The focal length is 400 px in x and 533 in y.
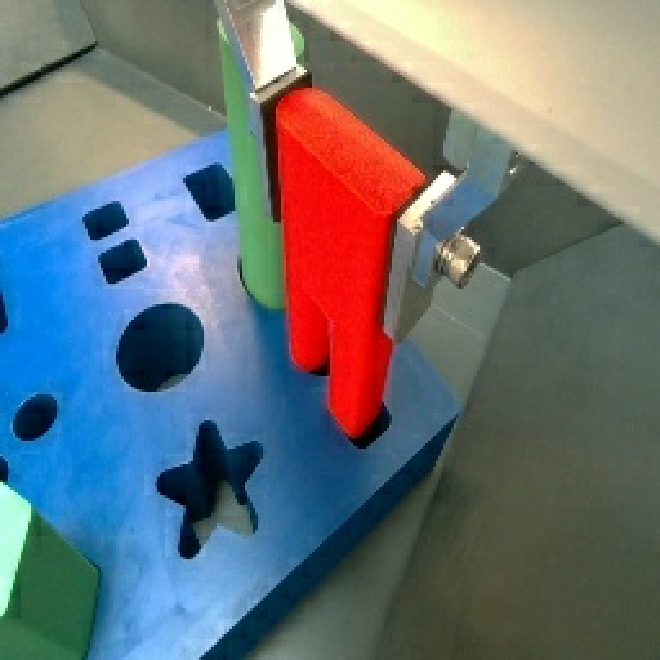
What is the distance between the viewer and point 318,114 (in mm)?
123

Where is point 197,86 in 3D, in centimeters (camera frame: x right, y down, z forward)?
(-12.5, -18.3, 39.9)

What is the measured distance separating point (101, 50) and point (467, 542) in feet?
1.70

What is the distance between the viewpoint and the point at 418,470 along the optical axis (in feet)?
0.68

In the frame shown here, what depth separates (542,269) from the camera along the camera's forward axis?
11.51 inches

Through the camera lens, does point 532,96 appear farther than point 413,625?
No

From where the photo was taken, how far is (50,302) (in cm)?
21.4

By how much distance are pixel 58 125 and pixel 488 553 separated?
0.44m

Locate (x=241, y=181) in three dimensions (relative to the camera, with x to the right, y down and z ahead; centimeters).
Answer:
(-3.7, -5.0, 18.2)

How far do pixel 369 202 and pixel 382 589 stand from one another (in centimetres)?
15.7

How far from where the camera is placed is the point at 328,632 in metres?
0.19

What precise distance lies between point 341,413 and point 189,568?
0.08 m

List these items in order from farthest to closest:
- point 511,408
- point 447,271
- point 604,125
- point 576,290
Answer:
point 576,290 > point 511,408 > point 447,271 > point 604,125

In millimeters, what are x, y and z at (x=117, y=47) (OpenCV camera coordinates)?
(-226, -234, 439)

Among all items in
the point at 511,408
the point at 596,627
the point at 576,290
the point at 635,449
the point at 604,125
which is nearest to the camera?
the point at 604,125

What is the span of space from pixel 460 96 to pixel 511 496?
165 mm

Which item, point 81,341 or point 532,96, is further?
point 81,341

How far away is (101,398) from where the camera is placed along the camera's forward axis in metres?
0.19

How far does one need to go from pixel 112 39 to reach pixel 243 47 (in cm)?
42.2

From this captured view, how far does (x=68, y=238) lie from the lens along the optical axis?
0.24 metres

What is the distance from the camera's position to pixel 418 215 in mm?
102

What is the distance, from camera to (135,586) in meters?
0.15

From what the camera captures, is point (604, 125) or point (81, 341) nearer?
point (604, 125)
